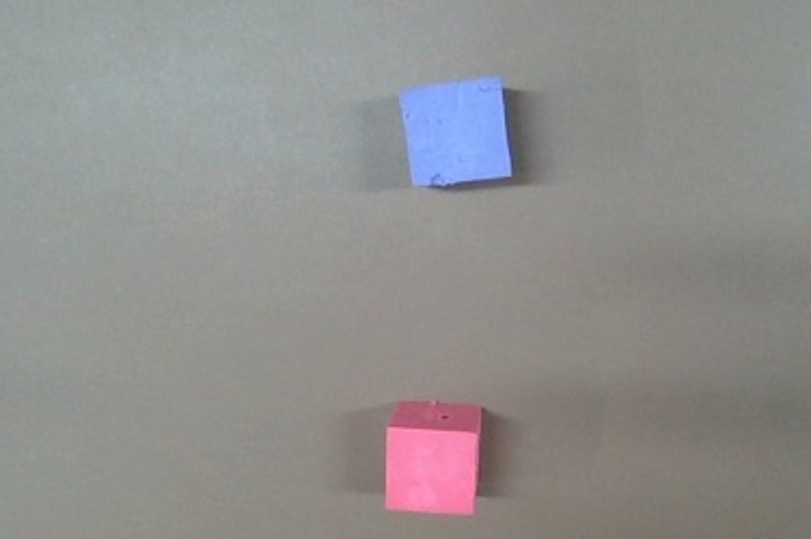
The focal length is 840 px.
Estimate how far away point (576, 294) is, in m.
0.585
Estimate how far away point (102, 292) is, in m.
0.595
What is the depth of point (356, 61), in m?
0.555
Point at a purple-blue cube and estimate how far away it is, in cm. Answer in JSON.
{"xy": [451, 121], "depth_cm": 50.6}
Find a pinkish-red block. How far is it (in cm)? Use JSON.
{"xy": [432, 434], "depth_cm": 55.1}
